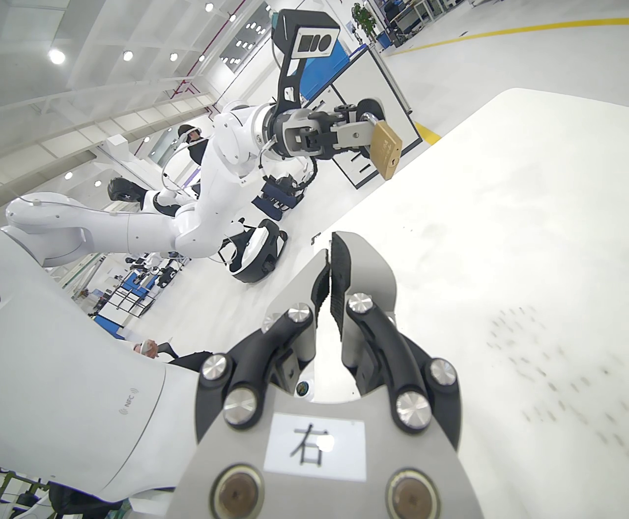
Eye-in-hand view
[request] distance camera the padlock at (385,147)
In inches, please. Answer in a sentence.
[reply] Relative to the camera, the padlock at (385,147) sits at a depth of 8.5 inches.
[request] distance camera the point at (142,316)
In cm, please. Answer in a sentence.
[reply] Looking through the camera, the point at (142,316) is about 532.3 centimetres away.
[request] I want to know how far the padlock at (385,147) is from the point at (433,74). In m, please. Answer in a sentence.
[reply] The distance from the padlock at (385,147) to the point at (433,74) is 3.864 metres.
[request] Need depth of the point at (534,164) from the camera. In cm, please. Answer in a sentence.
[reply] The camera sees the point at (534,164) at a depth of 32.8 centimetres.
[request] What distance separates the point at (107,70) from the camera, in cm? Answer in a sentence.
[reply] The point at (107,70) lies at roughly 367.9 centimetres from the camera.
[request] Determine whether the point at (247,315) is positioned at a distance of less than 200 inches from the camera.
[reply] yep
